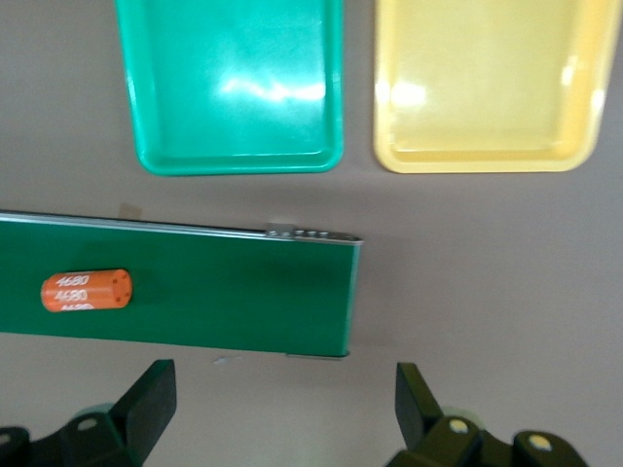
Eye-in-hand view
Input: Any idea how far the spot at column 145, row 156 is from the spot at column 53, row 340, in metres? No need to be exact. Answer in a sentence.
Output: The segment joining the spot at column 145, row 156 and the spot at column 53, row 340 has a length of 0.33 meters.
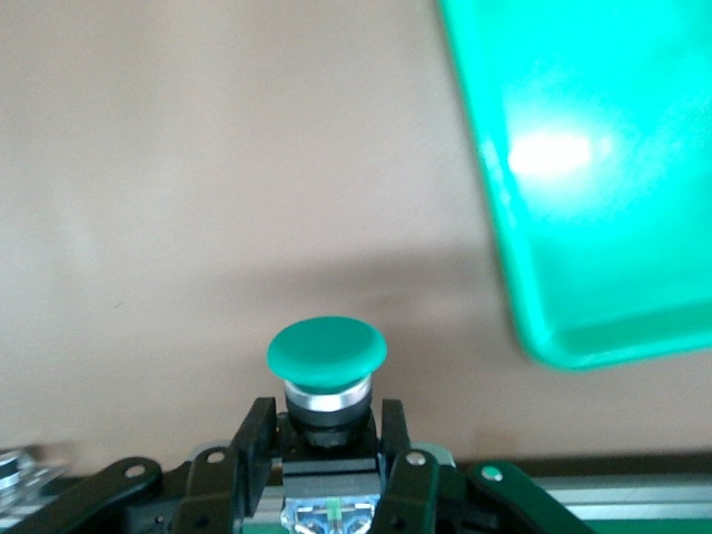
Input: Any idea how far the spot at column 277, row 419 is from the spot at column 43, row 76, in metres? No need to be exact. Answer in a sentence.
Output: The segment joining the spot at column 277, row 419 and the spot at column 43, row 76 has a length of 0.33 meters.
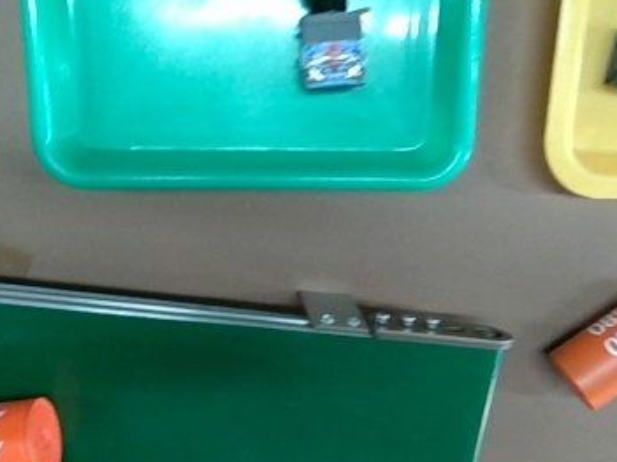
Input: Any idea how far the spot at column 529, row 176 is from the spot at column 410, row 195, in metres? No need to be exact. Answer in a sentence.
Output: The segment joining the spot at column 529, row 176 and the spot at column 410, row 195 has a length of 0.07 meters.
